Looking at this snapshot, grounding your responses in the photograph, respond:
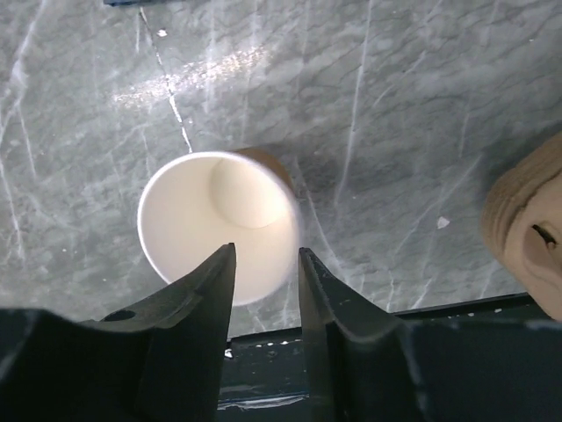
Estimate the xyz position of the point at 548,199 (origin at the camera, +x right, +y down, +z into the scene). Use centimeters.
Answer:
(13.6, -0.7, 17.2)

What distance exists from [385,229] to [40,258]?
1.021 ft

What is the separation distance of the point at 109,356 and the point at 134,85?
0.25 meters

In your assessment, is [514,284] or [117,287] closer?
[514,284]

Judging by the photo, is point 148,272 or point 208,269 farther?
point 148,272

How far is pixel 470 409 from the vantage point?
0.03m

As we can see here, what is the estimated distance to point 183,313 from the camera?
78 millimetres

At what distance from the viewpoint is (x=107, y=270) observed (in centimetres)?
31.3

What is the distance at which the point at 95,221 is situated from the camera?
29.7 cm

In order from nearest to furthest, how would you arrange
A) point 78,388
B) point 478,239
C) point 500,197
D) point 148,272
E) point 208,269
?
1. point 78,388
2. point 208,269
3. point 500,197
4. point 478,239
5. point 148,272

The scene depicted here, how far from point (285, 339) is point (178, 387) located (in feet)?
0.83

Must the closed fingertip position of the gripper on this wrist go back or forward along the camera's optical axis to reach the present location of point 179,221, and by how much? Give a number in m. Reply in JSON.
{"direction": "forward", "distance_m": 0.059}

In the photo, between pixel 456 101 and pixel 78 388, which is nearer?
pixel 78 388

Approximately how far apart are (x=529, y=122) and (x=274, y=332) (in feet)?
0.84

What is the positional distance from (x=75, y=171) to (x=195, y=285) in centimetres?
24.2

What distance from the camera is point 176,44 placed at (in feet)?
0.78

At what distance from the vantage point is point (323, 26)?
22.4 cm

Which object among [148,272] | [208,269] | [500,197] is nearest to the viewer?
[208,269]

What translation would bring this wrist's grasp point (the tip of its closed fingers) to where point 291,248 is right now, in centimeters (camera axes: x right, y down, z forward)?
(1.2, 0.1, 3.6)

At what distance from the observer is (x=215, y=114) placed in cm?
25.2

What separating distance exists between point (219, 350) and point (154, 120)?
0.20 metres

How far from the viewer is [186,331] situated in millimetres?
78

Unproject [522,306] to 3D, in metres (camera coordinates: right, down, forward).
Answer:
(0.195, 0.075, 0.272)

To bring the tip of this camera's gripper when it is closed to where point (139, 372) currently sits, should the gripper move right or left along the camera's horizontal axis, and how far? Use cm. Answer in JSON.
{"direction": "left", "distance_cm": 1.7}

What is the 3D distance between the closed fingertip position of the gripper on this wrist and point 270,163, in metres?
0.10

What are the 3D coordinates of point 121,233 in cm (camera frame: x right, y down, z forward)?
(-13.7, 1.8, 29.7)

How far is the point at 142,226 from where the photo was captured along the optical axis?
0.601 ft
